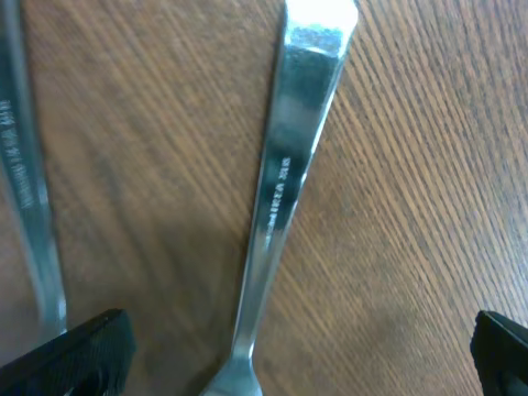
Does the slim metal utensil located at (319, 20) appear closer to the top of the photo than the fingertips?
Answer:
yes
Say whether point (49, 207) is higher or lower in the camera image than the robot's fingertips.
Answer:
higher
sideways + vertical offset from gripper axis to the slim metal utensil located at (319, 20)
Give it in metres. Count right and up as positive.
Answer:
0.006, 0.074
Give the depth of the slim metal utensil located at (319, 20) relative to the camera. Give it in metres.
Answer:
0.094
